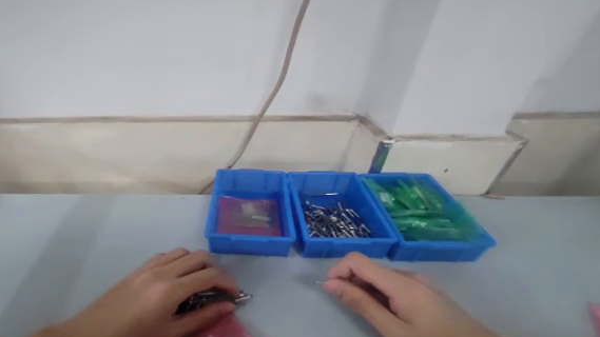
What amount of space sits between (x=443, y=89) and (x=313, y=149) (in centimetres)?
20.6

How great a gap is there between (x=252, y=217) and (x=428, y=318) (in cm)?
21.9

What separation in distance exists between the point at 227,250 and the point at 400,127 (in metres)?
0.30

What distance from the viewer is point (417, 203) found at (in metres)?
0.47

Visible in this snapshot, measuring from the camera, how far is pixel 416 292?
304 mm

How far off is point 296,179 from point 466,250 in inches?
8.26

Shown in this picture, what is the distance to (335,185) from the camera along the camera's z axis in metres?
0.52

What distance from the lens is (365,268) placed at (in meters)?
0.33

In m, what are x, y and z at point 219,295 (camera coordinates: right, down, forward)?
(-0.083, 0.168, 0.343)

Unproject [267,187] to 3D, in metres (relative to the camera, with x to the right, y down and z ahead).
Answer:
(-0.049, 0.035, 0.488)

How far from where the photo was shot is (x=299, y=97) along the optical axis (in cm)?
48.5

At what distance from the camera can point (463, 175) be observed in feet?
1.77

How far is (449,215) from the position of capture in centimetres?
44.7

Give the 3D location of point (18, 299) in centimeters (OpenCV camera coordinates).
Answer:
(-28.5, 18.0, 30.8)

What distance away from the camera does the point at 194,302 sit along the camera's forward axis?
13.11 inches

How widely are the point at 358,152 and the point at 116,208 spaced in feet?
1.27

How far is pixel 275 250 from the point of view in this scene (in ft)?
1.27
